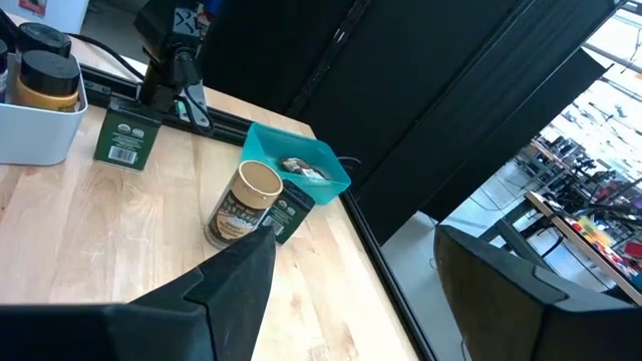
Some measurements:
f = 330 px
[request] If the frame were rotated by two half-turns, where would the cylinder at pixel (x=255, y=186) sit relative to the black lid at pixel (x=50, y=71), right or left?
[reply] Right.
[request] If the wrist camera rolled 180 degrees about its lens axis, on which side of the cylinder at pixel (x=255, y=186) would the black lid at pixel (x=50, y=71) appear, right or left?
[reply] Right.
